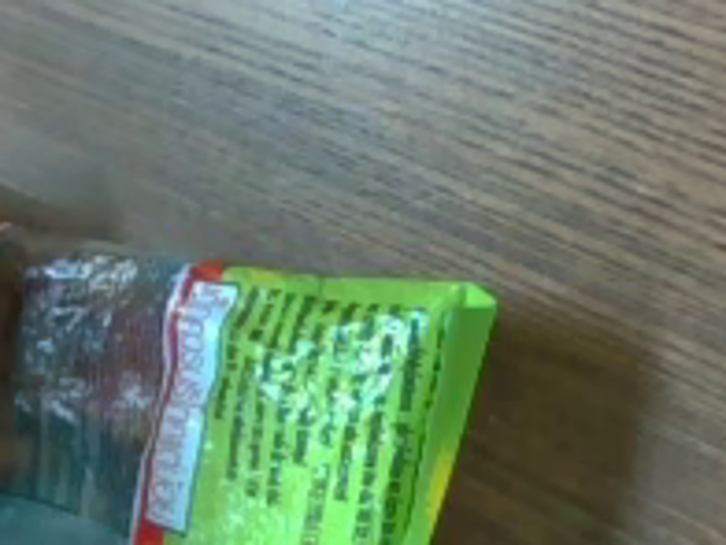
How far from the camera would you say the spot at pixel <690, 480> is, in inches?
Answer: 8.9 inches
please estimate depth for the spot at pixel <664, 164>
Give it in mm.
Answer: 222 millimeters
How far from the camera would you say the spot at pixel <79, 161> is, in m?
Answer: 0.291 meters
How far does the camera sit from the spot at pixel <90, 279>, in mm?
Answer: 263 millimeters
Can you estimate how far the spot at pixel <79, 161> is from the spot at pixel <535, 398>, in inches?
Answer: 4.9 inches
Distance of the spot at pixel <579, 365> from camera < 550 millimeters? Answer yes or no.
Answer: Yes
